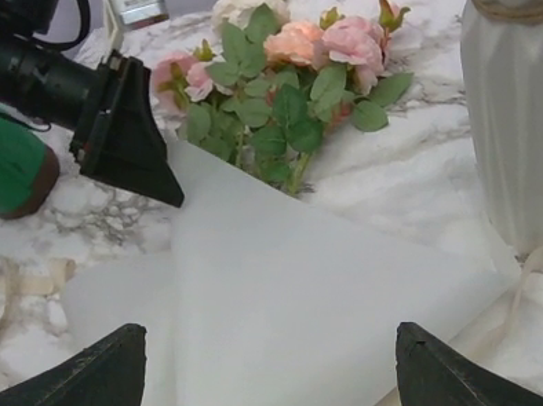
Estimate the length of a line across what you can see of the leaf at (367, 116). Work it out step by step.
Actual span ~ 3.6 cm
Opposite edges: (352, 116), (386, 116)
Apparent span = 386 - 352 = 34 px
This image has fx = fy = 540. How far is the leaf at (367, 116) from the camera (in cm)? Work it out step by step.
Distance = focal length * actual span / apparent span = 540 * 3.6 / 34 = 57.2 cm
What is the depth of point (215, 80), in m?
0.633
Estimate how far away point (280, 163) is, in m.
0.555
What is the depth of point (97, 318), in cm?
56.8
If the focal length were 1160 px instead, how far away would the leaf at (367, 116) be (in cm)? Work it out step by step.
Distance = focal length * actual span / apparent span = 1160 * 3.6 / 34 = 122.8 cm
